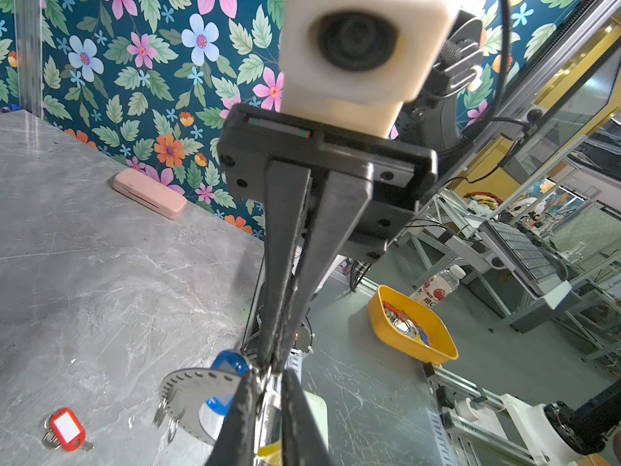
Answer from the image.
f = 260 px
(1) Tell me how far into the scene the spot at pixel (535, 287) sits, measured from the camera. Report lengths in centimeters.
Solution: About 51.3 cm.
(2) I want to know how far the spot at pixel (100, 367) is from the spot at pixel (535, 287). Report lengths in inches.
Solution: Estimated: 27.9 in.
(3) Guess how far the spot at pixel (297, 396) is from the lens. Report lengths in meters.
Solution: I'd say 0.079 m.
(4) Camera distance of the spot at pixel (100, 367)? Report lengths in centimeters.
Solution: Depth: 32.6 cm.
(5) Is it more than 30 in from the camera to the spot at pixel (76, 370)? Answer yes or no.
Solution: no
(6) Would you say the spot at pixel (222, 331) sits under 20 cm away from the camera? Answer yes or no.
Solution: no
